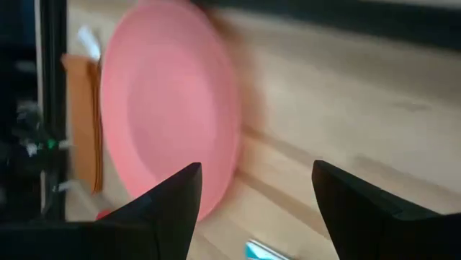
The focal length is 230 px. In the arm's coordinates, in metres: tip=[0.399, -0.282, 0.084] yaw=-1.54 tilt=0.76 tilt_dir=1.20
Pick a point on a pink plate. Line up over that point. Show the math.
Pink plate: pixel (170, 108)
Where the gripper would land: (322, 148)
Gap right in the picture ≈ -0.176 m
Gap up in the picture ≈ 0.028 m
Picture right, in the arm's axes = (cos(yaw), sin(yaw)) = (cos(-1.54), sin(-1.54)) = (0.031, -1.000)
Picture up, in the arm's axes = (-sin(yaw), cos(yaw)) = (1.000, 0.031)
Move = gap right × picture right + gap up × picture up = -0.176 × (0.031, -1.000) + 0.028 × (1.000, 0.031) = (0.023, 0.177) m
Target = tip + move = (0.399, -0.282) + (0.023, 0.177) = (0.422, -0.105) m
Distance to move = √(0.023² + 0.177²) = 0.178 m
Lined up already (within 0.02 m)? 0.178 ≥ 0.02, so no
